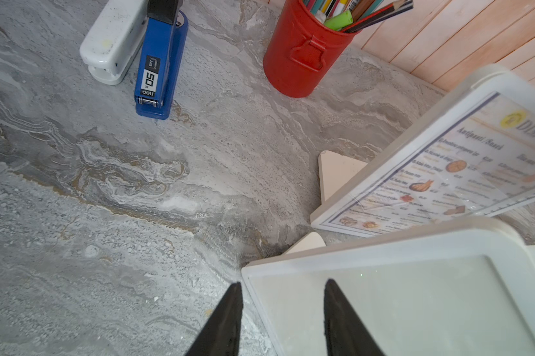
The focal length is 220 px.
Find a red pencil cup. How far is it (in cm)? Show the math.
Position in the image: (306, 47)
Endpoints: (276, 24), (344, 48)
Span in pixels = √((344 - 276)² + (48 - 24)²) = 72 px
Real span ≈ 8.6 cm
Depth = focal length · real span / span in pixels = 220 · 8.6 / 72 = 26.3 cm
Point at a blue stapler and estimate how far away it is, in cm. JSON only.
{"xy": [166, 29], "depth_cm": 22.8}
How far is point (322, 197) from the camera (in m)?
0.279
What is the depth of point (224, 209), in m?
0.247
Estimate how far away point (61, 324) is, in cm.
17.6
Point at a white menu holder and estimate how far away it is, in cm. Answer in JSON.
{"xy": [451, 289], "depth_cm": 9.4}
